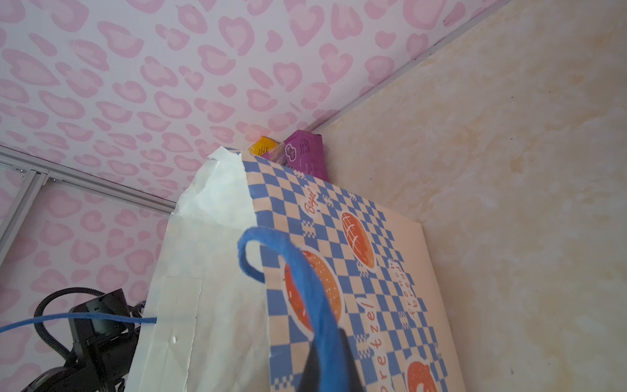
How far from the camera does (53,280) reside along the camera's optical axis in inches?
27.06

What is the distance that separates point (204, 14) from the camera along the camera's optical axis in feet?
1.439

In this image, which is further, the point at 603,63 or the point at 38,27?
the point at 38,27

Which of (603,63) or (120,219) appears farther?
(120,219)

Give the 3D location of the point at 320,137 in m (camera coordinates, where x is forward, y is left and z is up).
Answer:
(0.554, -0.017, 0.115)

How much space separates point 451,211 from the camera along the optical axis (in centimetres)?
34.6

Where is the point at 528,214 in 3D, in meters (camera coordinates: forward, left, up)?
(0.287, -0.247, -0.020)

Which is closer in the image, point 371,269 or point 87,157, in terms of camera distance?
point 371,269

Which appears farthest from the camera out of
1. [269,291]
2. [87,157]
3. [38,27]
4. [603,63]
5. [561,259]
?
[87,157]

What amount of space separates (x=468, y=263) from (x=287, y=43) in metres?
0.441

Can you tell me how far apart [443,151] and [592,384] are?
27.7cm

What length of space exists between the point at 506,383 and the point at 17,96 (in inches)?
36.59

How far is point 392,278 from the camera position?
0.238 metres

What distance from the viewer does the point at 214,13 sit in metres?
0.435

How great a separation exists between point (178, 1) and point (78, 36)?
7.63 inches

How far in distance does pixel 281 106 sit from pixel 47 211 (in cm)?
66.8

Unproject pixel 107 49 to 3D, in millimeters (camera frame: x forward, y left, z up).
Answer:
(486, 364, 245)

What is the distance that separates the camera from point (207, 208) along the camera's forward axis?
0.303 m

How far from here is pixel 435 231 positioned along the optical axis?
13.90 inches

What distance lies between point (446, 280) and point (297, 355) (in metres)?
0.267

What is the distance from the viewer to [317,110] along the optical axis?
60.1cm

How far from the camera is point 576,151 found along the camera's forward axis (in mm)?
274

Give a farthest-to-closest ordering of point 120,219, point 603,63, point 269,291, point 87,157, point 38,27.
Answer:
point 120,219
point 87,157
point 38,27
point 603,63
point 269,291
